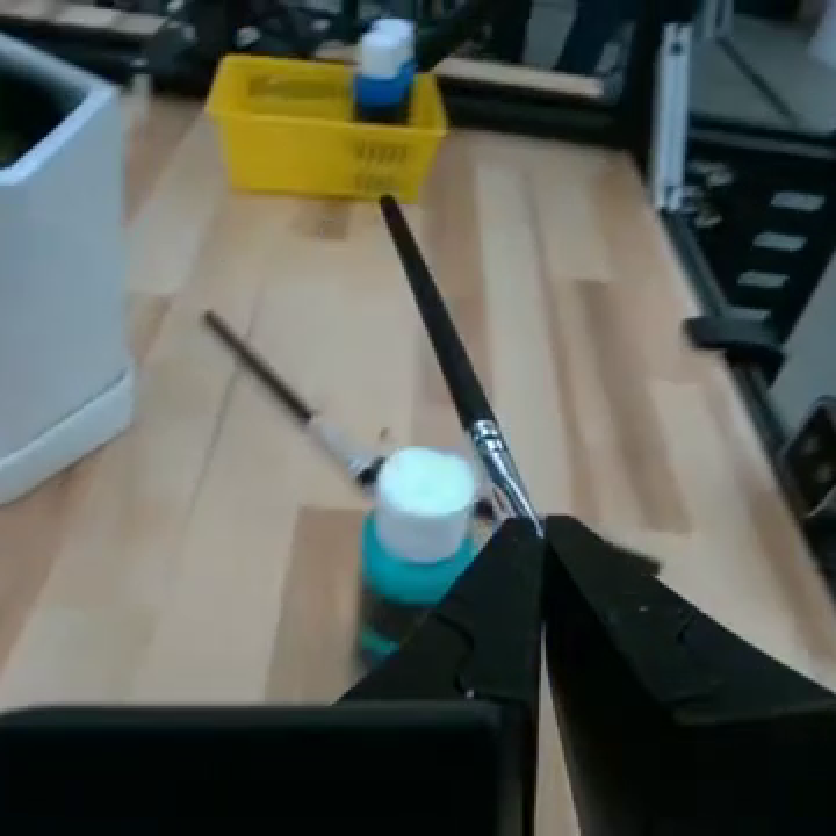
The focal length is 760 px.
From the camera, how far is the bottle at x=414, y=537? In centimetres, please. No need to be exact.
roughly 21 centimetres

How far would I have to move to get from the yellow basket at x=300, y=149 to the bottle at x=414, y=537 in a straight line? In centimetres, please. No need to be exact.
roughly 37 centimetres

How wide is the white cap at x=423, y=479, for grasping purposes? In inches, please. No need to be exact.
roughly 1 inch

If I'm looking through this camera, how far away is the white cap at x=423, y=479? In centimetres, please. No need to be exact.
roughly 21 centimetres

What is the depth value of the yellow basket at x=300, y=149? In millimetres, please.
roughly 495 millimetres

